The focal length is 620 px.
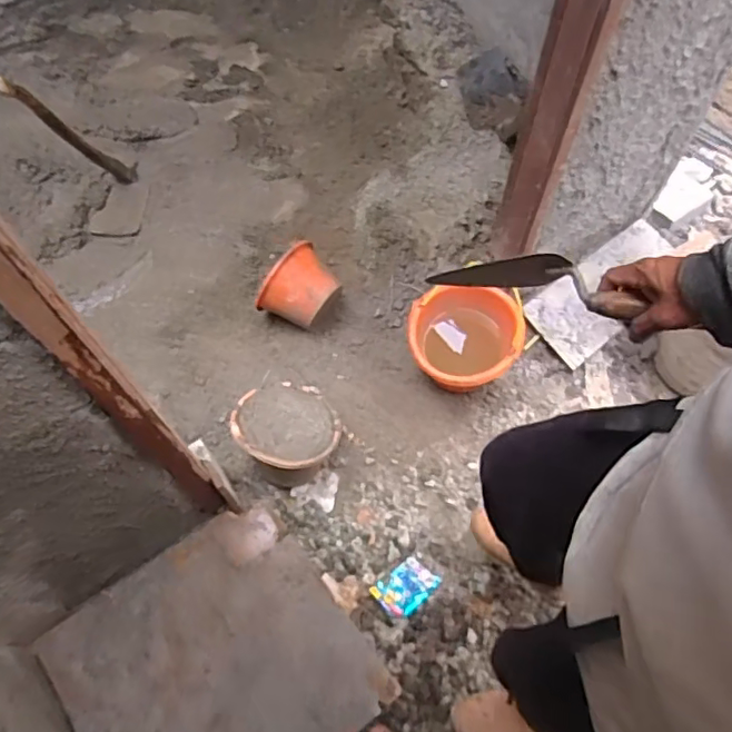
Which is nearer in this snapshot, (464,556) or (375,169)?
(464,556)

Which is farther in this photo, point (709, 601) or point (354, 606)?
point (354, 606)

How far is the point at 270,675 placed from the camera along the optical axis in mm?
1287

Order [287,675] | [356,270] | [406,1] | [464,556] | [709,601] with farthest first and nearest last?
[406,1]
[356,270]
[464,556]
[287,675]
[709,601]

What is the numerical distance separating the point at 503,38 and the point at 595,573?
1.692 metres

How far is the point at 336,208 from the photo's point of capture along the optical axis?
1.917m

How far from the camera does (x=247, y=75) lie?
87.51 inches

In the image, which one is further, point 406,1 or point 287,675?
point 406,1

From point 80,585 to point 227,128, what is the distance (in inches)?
59.04

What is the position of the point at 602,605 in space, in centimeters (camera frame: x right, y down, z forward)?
(17.7, 18.0, 46.6)

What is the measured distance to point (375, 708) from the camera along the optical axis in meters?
1.256

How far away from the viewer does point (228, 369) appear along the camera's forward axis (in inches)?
67.78

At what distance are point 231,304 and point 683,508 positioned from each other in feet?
5.242

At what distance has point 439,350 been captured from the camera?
59.93 inches

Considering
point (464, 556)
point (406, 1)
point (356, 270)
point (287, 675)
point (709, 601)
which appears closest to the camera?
point (709, 601)

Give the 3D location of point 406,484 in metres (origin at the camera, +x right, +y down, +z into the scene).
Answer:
(0.102, 0.297, 1.556)

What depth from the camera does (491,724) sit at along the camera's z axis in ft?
3.715

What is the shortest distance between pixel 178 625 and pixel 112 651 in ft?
0.471

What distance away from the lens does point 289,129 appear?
2114 mm

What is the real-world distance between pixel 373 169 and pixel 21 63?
4.420 ft

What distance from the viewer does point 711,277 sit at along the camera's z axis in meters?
0.550

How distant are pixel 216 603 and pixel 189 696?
0.600ft

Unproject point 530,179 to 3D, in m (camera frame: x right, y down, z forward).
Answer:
(0.325, -0.369, 1.232)
